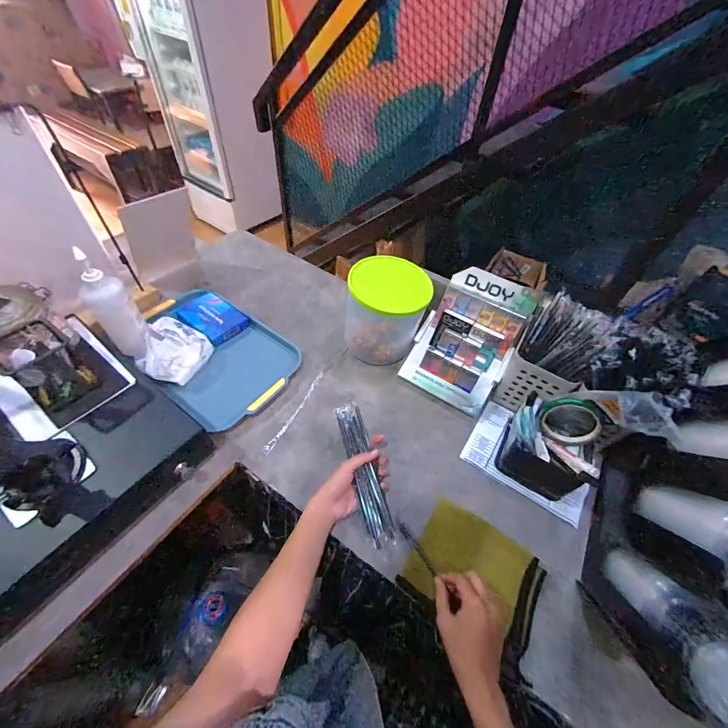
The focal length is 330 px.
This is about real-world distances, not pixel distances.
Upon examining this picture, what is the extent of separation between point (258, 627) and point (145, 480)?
0.270 m

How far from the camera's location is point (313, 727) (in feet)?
0.858

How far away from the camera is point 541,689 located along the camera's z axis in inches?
16.85

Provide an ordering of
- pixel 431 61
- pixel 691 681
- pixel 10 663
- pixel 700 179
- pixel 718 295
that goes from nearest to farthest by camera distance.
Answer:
pixel 691 681 < pixel 10 663 < pixel 718 295 < pixel 700 179 < pixel 431 61

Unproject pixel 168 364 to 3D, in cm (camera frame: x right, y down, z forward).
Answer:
(-35.6, 0.0, 60.9)

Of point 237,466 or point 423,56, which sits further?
point 423,56

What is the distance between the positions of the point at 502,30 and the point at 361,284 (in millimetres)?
962

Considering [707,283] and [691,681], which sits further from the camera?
[707,283]

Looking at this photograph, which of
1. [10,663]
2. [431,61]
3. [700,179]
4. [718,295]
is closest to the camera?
[10,663]

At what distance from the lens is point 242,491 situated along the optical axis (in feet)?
1.785

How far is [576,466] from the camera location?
0.512 meters

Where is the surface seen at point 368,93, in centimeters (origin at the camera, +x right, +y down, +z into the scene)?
(1.8, -104.8, 129.4)

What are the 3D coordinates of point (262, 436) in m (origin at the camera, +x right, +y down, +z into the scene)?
(-0.181, 0.129, 0.596)

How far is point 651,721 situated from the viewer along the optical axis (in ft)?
1.366

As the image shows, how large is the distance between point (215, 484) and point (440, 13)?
4.656 ft

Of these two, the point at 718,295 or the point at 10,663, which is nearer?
the point at 10,663

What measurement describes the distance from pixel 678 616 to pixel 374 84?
163.7 cm

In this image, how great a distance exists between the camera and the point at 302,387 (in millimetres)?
663

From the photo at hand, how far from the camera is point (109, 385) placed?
0.520 metres

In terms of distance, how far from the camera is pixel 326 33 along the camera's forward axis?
1251 mm

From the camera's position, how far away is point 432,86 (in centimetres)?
114.8

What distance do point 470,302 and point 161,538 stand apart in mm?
662

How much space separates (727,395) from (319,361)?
2.023ft
